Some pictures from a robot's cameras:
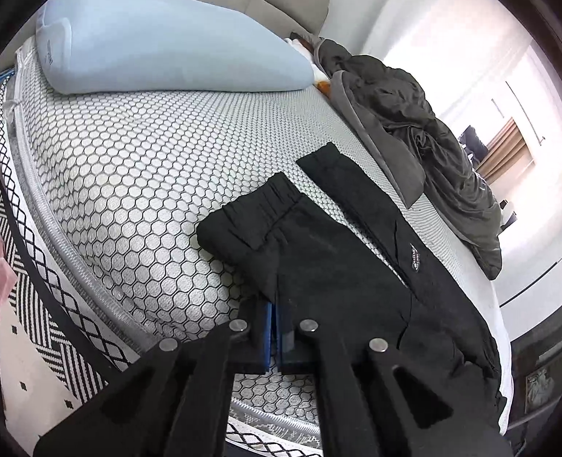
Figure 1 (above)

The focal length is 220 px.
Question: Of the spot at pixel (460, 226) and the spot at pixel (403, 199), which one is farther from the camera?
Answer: Probably the spot at pixel (460, 226).

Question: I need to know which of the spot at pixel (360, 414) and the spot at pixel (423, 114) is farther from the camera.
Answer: The farther one is the spot at pixel (423, 114).

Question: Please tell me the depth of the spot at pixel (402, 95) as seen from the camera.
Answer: I'd say 0.854 m.

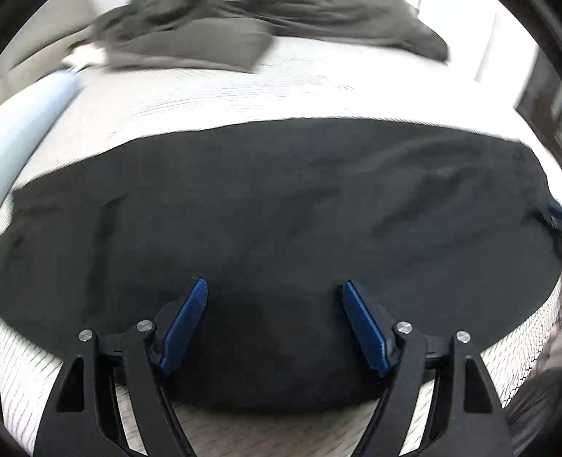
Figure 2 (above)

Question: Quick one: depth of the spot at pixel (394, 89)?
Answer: Its depth is about 0.327 m.

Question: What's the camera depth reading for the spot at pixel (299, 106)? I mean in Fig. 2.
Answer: 0.262 m from the camera.

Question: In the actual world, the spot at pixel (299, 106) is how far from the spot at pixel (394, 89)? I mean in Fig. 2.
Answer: Just about 0.228 m.

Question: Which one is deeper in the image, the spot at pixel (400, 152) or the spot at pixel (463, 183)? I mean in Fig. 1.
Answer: It's the spot at pixel (463, 183).

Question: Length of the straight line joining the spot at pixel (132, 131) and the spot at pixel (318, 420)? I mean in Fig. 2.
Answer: About 0.345 m, straight-line.

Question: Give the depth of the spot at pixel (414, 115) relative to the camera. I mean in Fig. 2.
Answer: Depth: 0.276 m.

